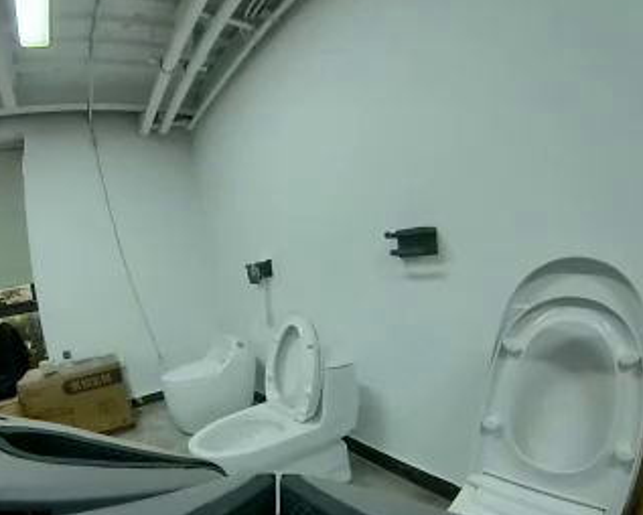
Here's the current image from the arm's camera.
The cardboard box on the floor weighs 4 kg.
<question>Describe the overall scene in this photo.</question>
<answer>The photo shows a plain room with pale walls, where white toilets stand along one wall and black fixtures are mounted above. A cardboard box sits on the floor at the left, and pipes run along the ceiling. Parts of the device carrying the camera show along the bottom edge.</answer>
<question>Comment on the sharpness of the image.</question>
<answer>The image is somewhat soft, with little fine detail.</answer>
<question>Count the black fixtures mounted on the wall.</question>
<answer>Two black fixtures</answer>
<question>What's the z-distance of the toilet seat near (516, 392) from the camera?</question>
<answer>2.0 ft</answer>
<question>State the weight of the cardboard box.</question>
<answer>The cardboard box weighs 4 kg.</answer>
